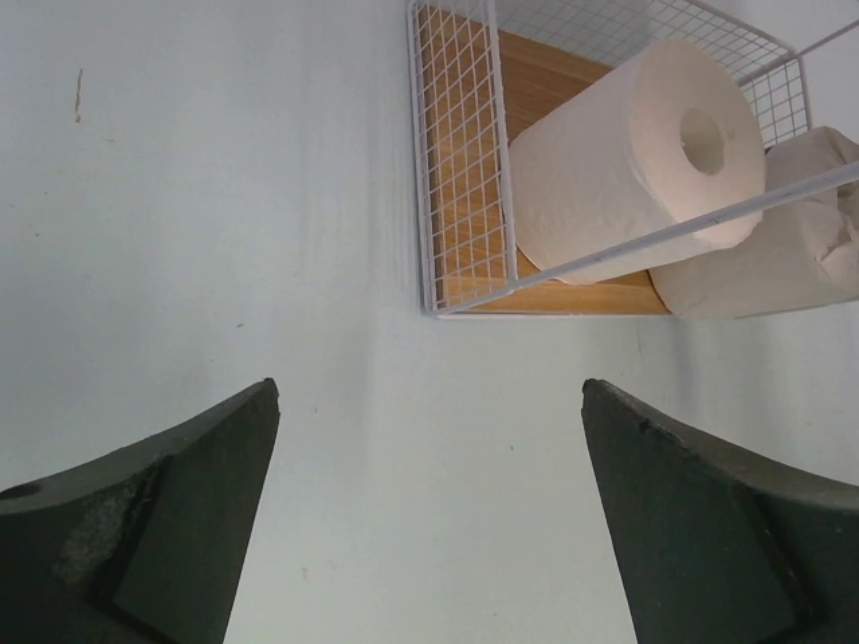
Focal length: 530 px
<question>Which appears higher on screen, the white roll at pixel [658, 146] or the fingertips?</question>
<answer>the white roll at pixel [658, 146]</answer>
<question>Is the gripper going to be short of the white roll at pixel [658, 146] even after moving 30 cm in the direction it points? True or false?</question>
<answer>false</answer>
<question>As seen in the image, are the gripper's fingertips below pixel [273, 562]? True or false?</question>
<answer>false</answer>
